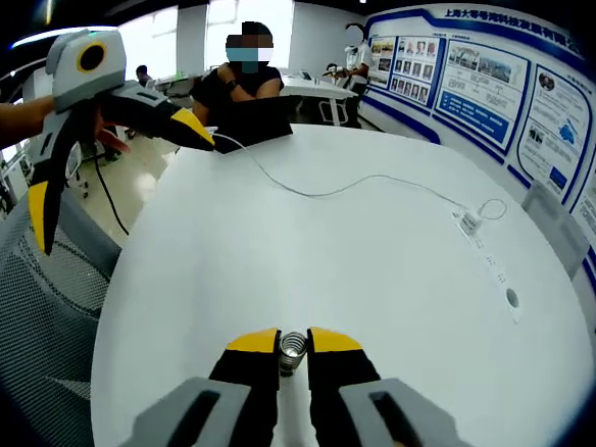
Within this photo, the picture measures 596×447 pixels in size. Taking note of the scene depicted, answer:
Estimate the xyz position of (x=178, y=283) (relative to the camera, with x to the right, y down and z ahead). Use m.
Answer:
(-0.134, 0.066, 0.207)

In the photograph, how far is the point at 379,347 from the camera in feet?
0.57

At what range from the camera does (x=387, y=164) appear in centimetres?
49.0

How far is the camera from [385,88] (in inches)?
115.23

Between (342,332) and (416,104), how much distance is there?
125.52 inches

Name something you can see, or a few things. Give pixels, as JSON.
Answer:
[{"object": "spring", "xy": [290, 352]}]

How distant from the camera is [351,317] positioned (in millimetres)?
200

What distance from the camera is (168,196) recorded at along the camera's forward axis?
32.2 centimetres

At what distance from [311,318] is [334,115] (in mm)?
2112

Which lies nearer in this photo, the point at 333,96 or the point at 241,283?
the point at 241,283

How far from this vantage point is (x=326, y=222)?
11.97 inches

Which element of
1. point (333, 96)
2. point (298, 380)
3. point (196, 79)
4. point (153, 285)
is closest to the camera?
point (298, 380)

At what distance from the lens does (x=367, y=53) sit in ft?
5.61

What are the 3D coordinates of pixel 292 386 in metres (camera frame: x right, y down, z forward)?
(-0.004, 0.138, 0.145)

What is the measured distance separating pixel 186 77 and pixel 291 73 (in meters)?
2.10

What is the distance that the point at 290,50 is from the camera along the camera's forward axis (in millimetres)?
3206

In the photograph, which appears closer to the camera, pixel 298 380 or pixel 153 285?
pixel 298 380

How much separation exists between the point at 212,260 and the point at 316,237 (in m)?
0.14
